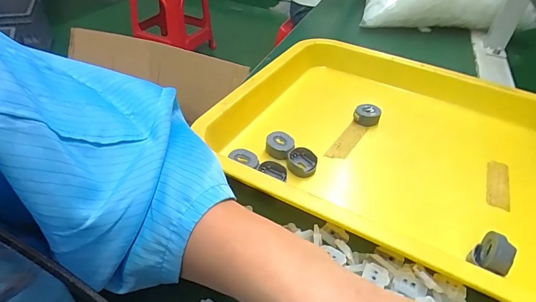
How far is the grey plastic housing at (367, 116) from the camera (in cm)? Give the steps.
Endpoints: (353, 114), (381, 114)
Actual size ≈ 3.1 cm
Apparent size = 381 - 353 = 28 px
Focal length ≈ 350 px
Depth = focal length × actual size / apparent size = 350 × 3.1 / 28 = 38.8 cm
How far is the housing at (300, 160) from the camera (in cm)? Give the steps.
Endpoints: (286, 162), (317, 162)
Actual size ≈ 2.9 cm
Apparent size = 317 - 286 = 31 px
Depth = focal length × actual size / apparent size = 350 × 2.9 / 31 = 32.7 cm
